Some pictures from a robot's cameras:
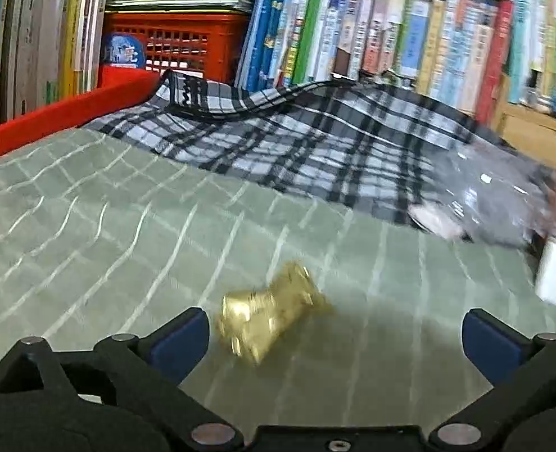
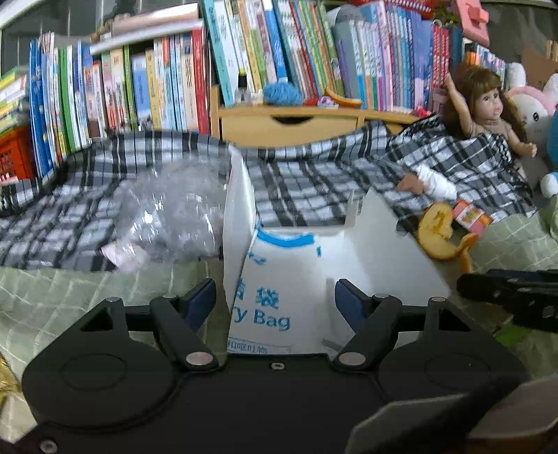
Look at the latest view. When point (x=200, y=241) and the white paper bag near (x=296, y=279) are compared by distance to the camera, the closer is the white paper bag near (x=296, y=279).
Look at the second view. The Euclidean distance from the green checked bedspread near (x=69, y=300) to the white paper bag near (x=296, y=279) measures 0.175 metres.
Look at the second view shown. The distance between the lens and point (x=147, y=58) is 0.336 metres.
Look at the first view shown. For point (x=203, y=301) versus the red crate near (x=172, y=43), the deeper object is the red crate near (x=172, y=43).
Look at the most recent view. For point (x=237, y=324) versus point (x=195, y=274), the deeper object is point (x=195, y=274).
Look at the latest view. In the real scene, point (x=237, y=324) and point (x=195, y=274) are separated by 0.065 metres, point to point.
